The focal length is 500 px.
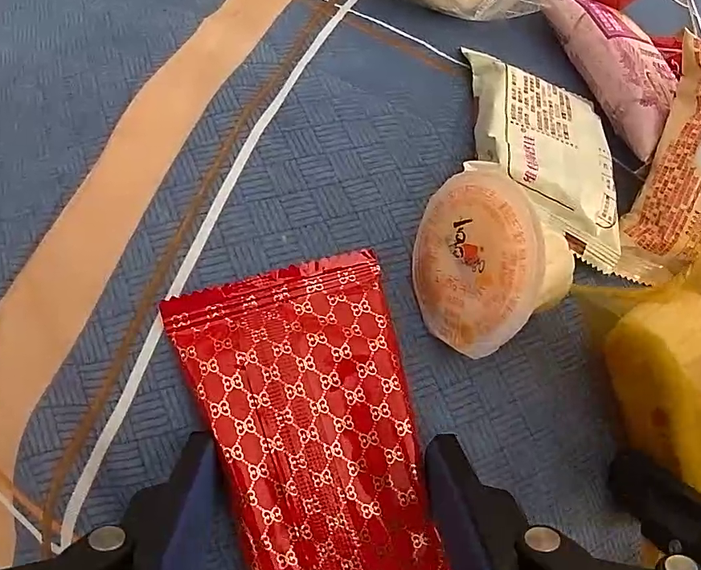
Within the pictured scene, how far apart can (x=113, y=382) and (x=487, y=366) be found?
10.0 centimetres

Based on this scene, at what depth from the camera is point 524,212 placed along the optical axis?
4.34 inches

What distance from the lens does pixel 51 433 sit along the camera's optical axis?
10.4cm

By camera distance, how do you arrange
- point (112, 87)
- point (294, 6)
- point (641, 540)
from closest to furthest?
point (641, 540) < point (112, 87) < point (294, 6)

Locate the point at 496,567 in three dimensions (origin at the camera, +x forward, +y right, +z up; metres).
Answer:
(0.065, 0.023, -0.043)

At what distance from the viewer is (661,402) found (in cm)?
10.6

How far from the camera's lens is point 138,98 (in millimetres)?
144

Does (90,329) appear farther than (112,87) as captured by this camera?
No

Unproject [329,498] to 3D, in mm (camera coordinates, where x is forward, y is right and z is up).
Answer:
(103, -4, -47)

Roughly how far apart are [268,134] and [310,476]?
9.9 centimetres

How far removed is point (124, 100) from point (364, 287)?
0.102 metres

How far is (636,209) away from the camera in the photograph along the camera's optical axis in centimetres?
14.5

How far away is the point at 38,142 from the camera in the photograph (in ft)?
0.447

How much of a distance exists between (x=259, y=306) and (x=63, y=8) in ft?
0.549

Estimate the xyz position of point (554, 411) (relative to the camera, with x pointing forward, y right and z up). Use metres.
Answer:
(0.132, 0.060, -0.036)

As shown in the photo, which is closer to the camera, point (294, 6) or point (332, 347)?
point (332, 347)

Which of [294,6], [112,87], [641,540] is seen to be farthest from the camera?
[294,6]

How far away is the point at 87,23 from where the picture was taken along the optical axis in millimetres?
160

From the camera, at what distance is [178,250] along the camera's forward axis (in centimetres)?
12.7

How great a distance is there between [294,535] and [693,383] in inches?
3.99

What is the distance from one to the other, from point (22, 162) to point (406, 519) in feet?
0.511

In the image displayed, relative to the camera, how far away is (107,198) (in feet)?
0.423

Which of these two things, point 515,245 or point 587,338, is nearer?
point 515,245
